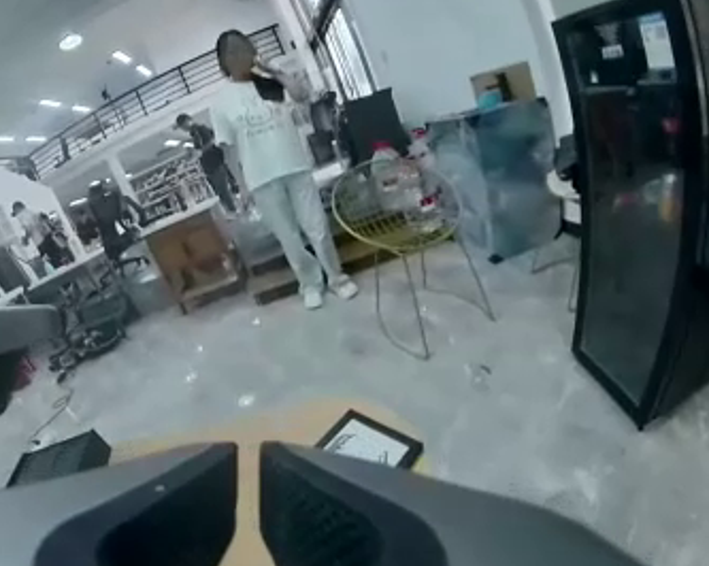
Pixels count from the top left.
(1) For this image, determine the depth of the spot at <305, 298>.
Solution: In this image, the depth of the spot at <305, 298> is roughly 202.8 centimeters.
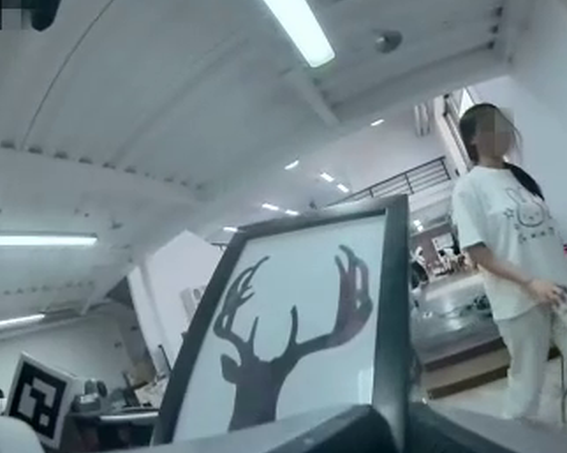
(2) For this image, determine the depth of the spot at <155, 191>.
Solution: In this image, the depth of the spot at <155, 191> is roughly 315.9 centimeters.
